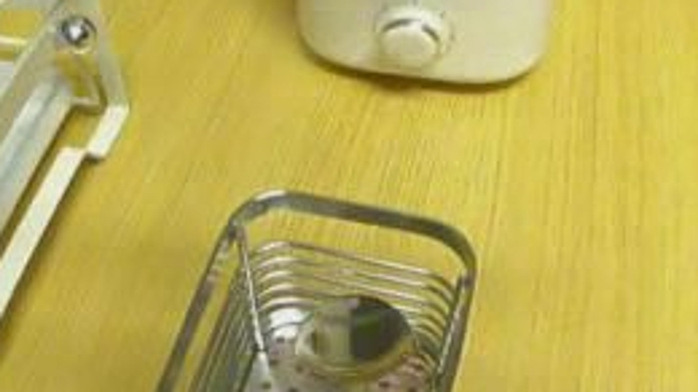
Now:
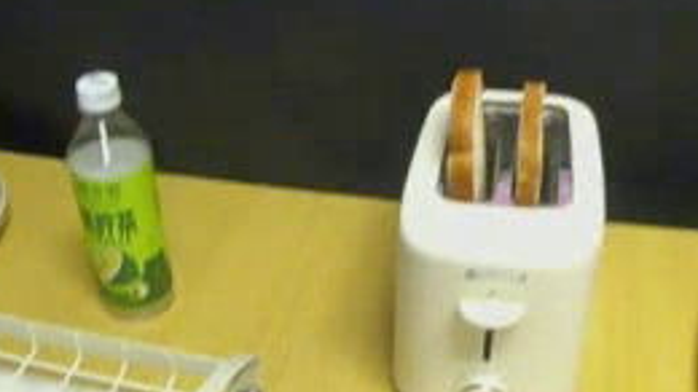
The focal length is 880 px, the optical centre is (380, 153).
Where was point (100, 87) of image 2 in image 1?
out of view
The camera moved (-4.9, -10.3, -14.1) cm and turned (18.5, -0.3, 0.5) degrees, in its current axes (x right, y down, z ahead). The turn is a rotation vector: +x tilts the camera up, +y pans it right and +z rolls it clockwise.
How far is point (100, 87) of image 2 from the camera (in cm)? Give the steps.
Same point in image 1: out of view, so can't triangulate
Estimated depth: about 56.8 cm
